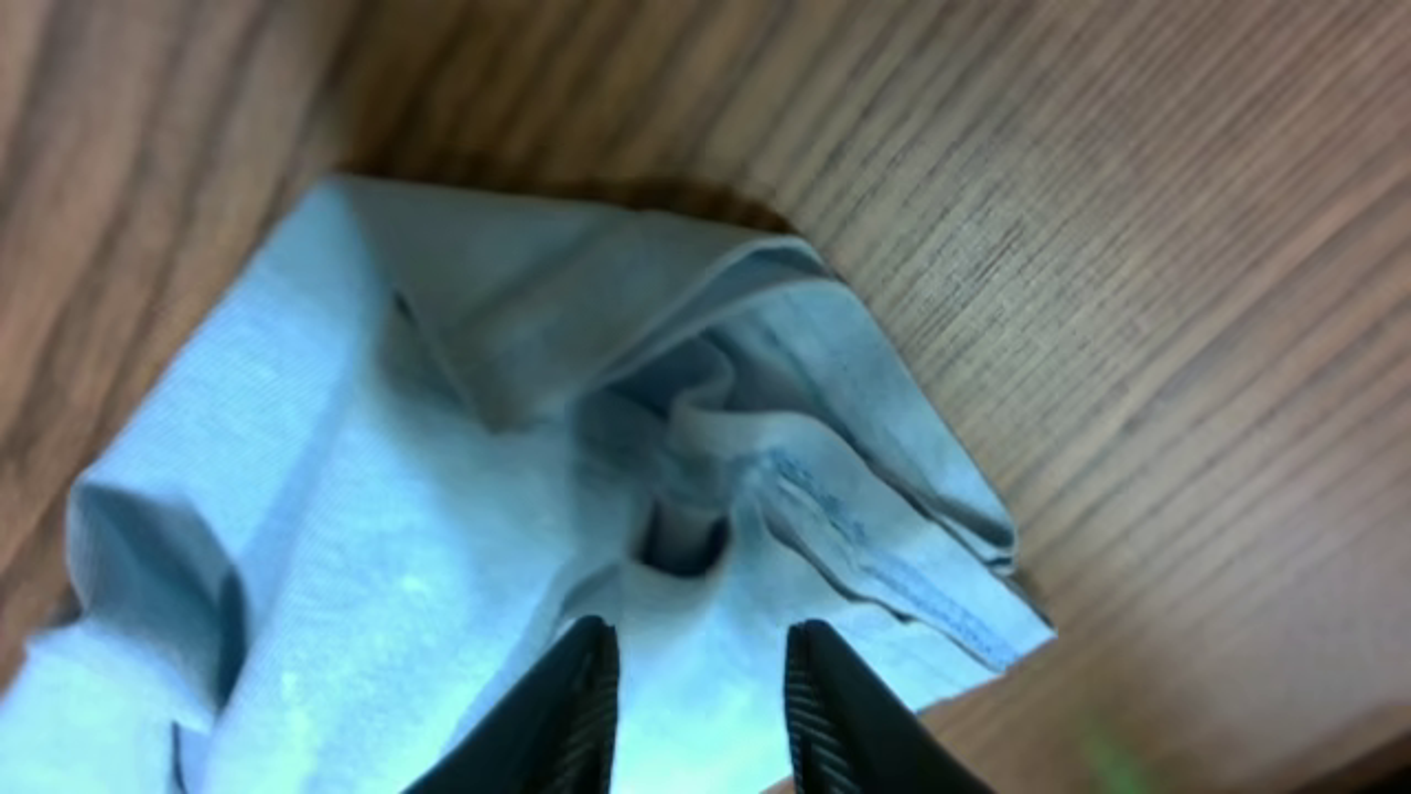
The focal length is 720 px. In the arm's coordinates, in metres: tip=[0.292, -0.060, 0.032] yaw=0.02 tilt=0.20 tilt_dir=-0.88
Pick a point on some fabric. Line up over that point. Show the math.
Fabric: pixel (521, 415)
Where the gripper would land: (675, 487)
Error right in the picture ≈ -0.024 m
Error up in the picture ≈ 0.017 m
Picture right, in the arm's axes = (cos(yaw), sin(yaw)) = (cos(0.02), sin(0.02)) = (1.000, 0.020)
Picture up, in the arm's axes = (-sin(yaw), cos(yaw)) = (-0.020, 1.000)
Move = error right × picture right + error up × picture up = -0.024 × (1.000, 0.020) + 0.017 × (-0.020, 1.000) = (-0.024, 0.017) m
Target = tip + move = (0.292, -0.060) + (-0.024, 0.017) = (0.268, -0.043) m
Distance to move = √((-0.024)² + 0.017²) = 0.029 m
Already lined up (within 0.02 m)? 0.029 ≥ 0.02, so no
